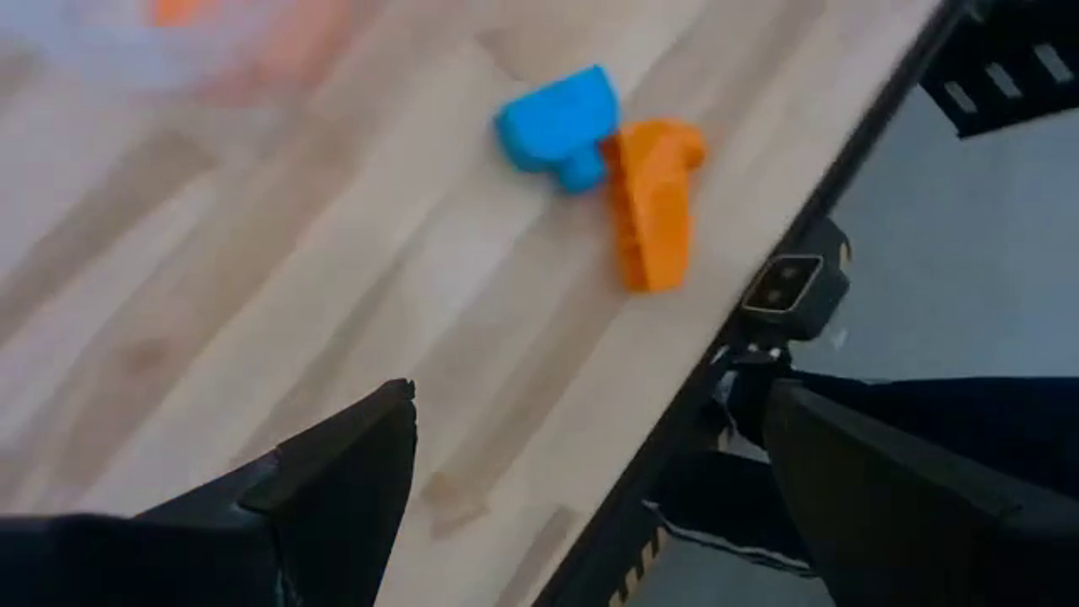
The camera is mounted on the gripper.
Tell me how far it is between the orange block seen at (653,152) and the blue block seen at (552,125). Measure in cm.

Straight line: 6.0 centimetres.

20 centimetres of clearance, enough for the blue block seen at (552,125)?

Yep

